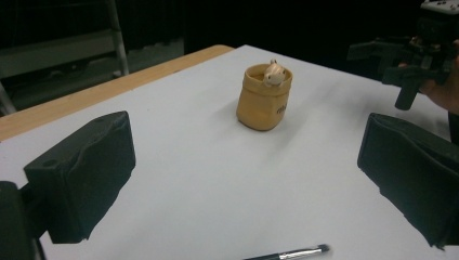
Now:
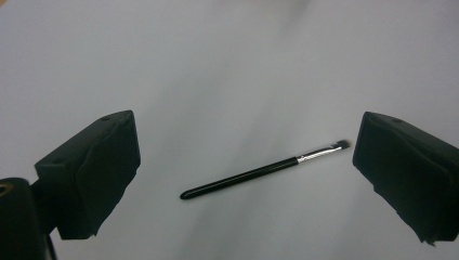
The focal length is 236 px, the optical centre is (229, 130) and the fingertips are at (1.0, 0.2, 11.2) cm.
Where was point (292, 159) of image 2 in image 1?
[276, 255]
